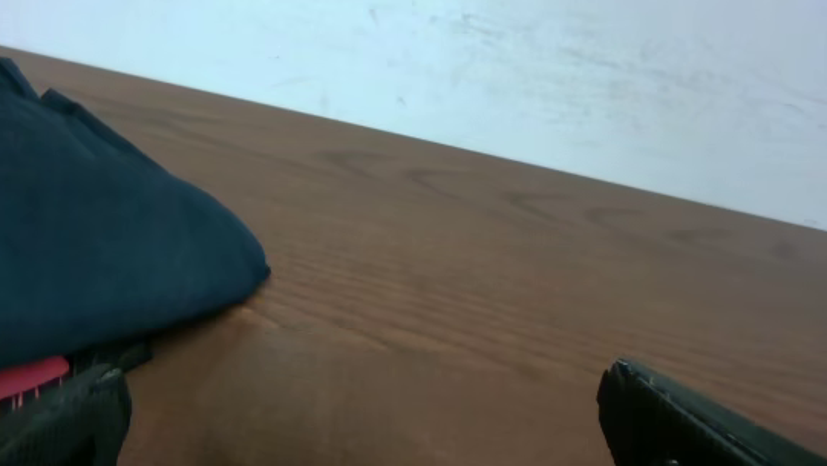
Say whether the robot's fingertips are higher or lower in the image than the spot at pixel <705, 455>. higher
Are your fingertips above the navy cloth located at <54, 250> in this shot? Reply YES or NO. NO
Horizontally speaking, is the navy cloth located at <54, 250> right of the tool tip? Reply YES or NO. NO
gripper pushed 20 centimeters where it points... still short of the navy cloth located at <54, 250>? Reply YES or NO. NO
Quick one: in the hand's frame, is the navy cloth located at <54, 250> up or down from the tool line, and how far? down: 4.1 centimeters
